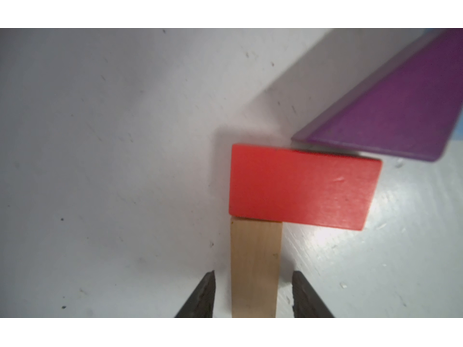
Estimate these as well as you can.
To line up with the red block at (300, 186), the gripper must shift right.
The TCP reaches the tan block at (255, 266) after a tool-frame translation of 0.7 cm to the right, 1.4 cm up and 0.7 cm back.
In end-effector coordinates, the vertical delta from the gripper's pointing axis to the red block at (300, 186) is 5.5 cm up.
